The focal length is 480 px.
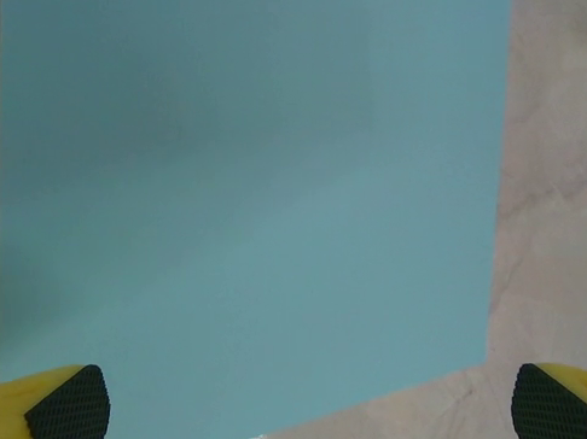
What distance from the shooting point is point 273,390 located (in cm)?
14.8

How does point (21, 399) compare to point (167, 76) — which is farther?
point (167, 76)

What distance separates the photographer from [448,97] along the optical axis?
18.3cm

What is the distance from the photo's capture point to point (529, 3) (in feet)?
0.694

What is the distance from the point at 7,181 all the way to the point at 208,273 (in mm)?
53

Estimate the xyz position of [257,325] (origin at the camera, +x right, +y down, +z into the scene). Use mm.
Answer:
(-11, 31, 142)

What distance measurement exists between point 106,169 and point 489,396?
0.200m

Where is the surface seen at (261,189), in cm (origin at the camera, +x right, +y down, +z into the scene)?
(-0.9, -0.9, 13.8)

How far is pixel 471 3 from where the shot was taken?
7.33 inches

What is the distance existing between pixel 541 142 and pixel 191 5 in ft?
0.609

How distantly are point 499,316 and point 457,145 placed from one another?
87 millimetres

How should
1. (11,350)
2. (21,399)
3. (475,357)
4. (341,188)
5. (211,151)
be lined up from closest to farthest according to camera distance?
(21,399) → (11,350) → (211,151) → (341,188) → (475,357)

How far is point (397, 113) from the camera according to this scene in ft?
0.549

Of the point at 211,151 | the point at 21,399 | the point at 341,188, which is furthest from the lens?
the point at 341,188

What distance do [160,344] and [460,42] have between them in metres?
0.156

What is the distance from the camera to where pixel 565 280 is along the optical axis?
10.17 inches

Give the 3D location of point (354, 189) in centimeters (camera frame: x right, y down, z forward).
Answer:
(2.1, -1.0, 15.9)

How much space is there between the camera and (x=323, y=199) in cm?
15.1

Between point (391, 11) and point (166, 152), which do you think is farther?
point (391, 11)

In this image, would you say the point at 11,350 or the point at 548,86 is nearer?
the point at 11,350

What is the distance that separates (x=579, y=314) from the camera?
0.273 meters

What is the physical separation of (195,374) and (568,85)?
231mm

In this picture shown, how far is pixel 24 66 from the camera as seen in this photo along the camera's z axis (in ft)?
0.329
